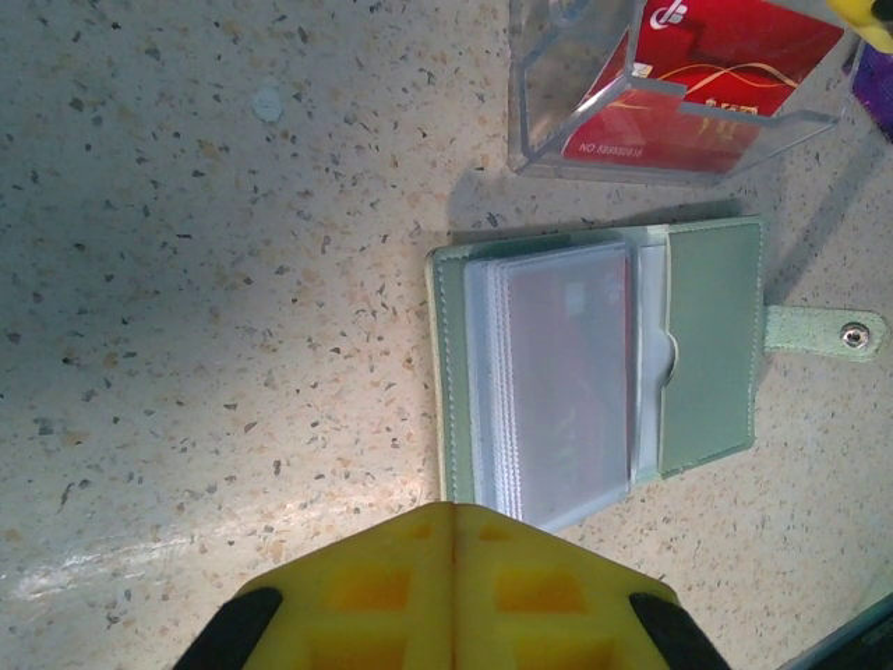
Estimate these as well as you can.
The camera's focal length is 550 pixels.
The grey-green folding card holder @ (720, 327) would linger in the frame longest under a pan in which direction, right or left?
right

To keep the part of the grey-green folding card holder @ (720, 327) in view, which half of the photo should you cover, the right or left?
left

